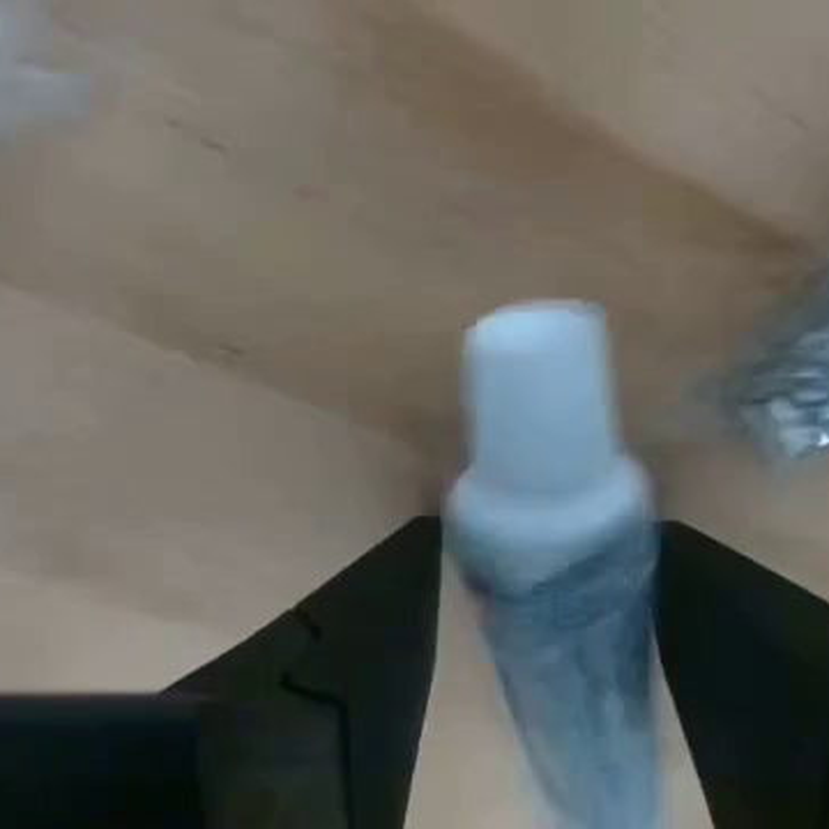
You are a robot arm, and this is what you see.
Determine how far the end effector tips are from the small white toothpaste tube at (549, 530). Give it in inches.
0.4

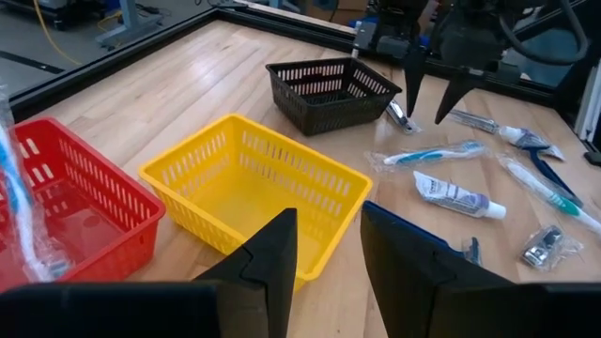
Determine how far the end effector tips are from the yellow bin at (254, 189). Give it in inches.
7.9

